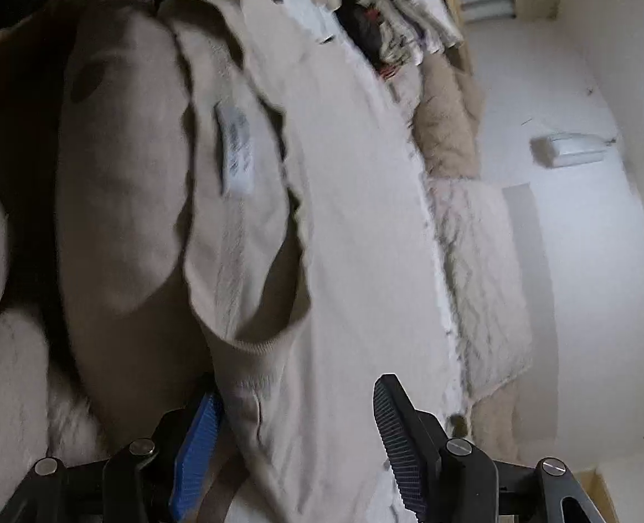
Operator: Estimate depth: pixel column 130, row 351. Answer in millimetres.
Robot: 91 mm.
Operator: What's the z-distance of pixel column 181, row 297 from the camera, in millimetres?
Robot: 98 mm.
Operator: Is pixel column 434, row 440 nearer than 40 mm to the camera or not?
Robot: No.
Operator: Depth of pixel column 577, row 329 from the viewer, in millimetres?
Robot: 1176 mm.
